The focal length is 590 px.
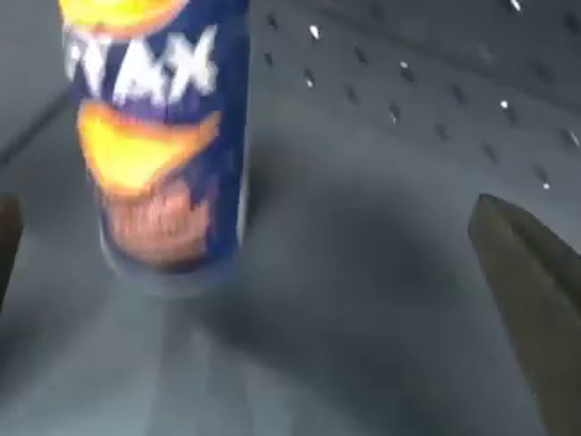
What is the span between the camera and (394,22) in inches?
11.13

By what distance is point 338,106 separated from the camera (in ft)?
1.07

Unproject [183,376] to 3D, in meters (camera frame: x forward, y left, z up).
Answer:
(0.234, 0.043, -0.064)

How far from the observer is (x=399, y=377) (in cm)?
24.7

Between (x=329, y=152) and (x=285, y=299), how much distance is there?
92 mm

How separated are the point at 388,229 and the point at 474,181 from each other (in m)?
0.06

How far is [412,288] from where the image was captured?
0.27m

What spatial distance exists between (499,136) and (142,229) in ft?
0.59

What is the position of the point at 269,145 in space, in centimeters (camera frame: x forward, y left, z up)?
(31.5, 1.2, 3.8)

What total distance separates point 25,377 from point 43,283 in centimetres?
4.5

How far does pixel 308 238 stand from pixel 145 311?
8.4 cm

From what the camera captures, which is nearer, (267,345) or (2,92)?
(267,345)

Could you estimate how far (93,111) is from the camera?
0.18m

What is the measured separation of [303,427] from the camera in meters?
0.23

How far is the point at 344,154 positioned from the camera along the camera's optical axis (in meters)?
0.32

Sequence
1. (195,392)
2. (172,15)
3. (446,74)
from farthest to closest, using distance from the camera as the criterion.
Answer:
(446,74), (195,392), (172,15)

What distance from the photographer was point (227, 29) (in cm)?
16.3

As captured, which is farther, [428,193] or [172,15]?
[428,193]

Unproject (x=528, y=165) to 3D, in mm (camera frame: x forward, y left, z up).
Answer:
(303, -111, 25)

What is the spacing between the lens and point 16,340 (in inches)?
9.20

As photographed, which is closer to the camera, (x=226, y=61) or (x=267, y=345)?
(x=226, y=61)

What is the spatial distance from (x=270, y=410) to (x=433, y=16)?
0.597 feet

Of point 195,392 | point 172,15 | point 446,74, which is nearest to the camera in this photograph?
point 172,15
